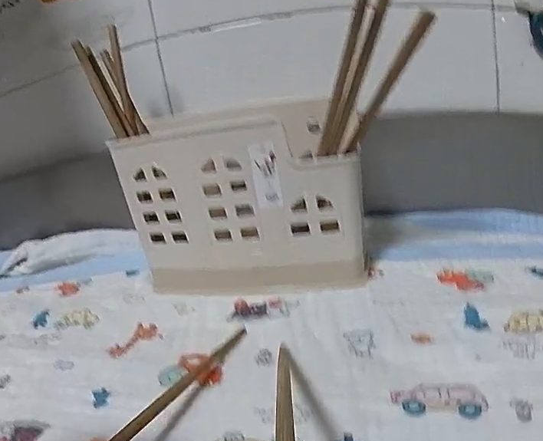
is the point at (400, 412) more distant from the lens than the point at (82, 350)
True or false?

false

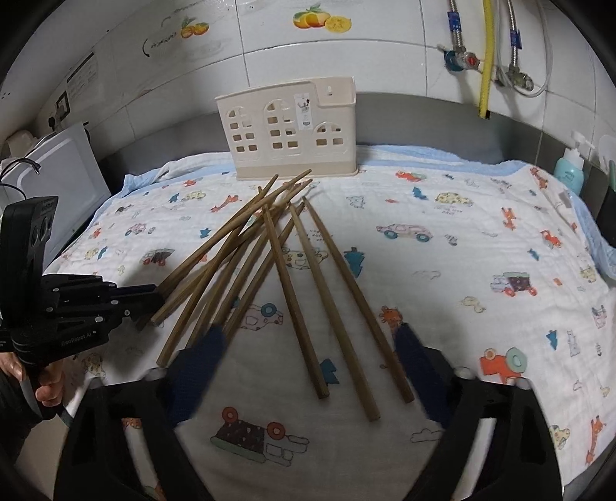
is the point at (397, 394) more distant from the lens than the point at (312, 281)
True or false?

false

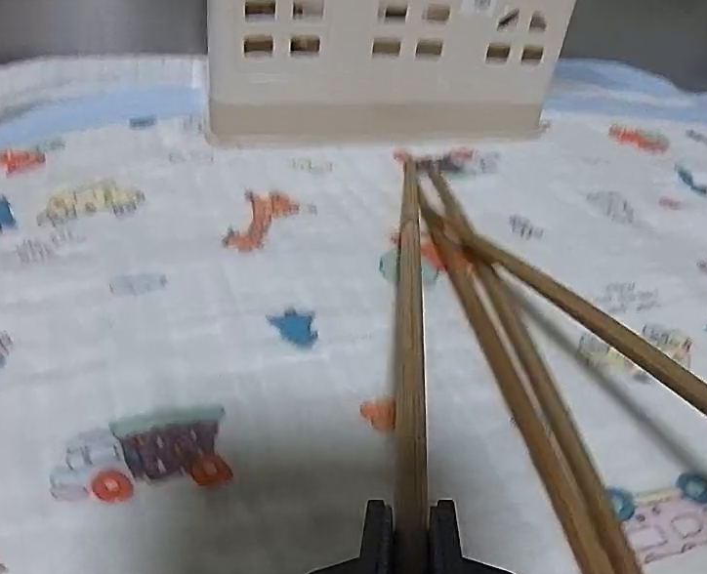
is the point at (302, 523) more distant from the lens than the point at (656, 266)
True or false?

false

